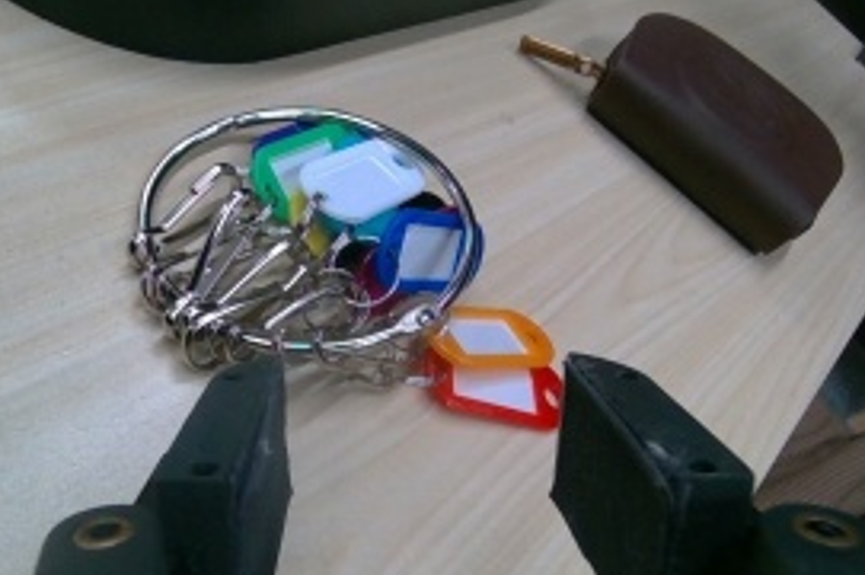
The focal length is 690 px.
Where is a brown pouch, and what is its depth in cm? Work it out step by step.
Position in the image: (687, 103)
Endpoints: (620, 42), (816, 211)
Apparent size = sqrt((816 - 620)^2 + (211 - 42)^2) = 259 px
Physical size: about 10.1 cm
Depth = focal length * physical size / apparent size = 690 * 10.1 / 259 = 26.9 cm
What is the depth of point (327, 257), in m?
0.171
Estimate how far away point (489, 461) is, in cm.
17.9
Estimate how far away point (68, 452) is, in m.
0.140
